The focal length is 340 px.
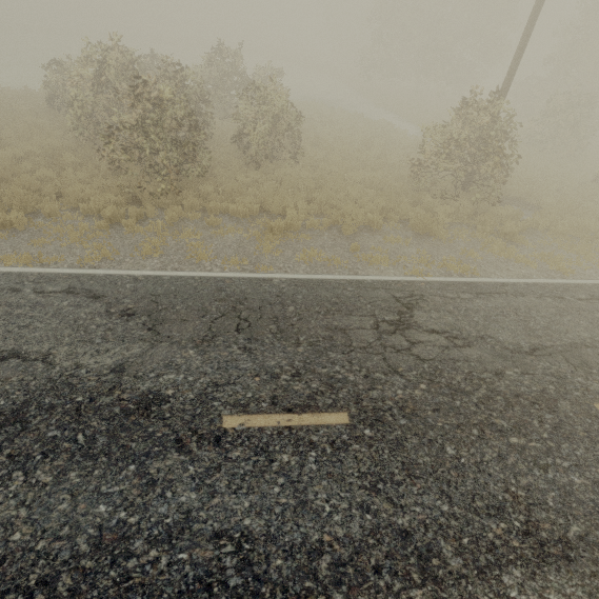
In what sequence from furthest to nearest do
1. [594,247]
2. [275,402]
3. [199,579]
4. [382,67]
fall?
[382,67], [594,247], [275,402], [199,579]

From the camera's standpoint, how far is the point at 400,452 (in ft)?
15.1

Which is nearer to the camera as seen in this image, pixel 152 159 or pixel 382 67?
pixel 152 159

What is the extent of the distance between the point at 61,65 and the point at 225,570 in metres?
21.2

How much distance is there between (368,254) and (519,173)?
38.7ft

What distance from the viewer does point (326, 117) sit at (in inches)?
863

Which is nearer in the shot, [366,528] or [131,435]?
[366,528]

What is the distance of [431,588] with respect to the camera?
354 centimetres

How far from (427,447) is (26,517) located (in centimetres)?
478

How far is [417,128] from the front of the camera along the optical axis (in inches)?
927

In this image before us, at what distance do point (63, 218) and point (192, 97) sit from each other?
7093 mm

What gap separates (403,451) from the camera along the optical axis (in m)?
4.60

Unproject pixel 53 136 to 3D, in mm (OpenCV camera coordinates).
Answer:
(-9955, -6594, 13238)

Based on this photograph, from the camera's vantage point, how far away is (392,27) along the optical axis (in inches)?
1131

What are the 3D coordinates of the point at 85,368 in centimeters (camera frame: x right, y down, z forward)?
(-323, 105, 505)

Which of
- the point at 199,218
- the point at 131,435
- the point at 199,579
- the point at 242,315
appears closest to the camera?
the point at 199,579

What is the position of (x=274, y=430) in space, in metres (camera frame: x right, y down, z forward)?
(-0.35, 1.77, 4.62)

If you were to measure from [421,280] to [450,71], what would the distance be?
2766 cm

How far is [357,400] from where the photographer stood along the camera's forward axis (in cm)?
513

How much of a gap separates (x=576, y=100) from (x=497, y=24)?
44.2 feet

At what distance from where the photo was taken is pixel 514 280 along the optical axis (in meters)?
8.50

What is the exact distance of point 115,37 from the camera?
12.1m
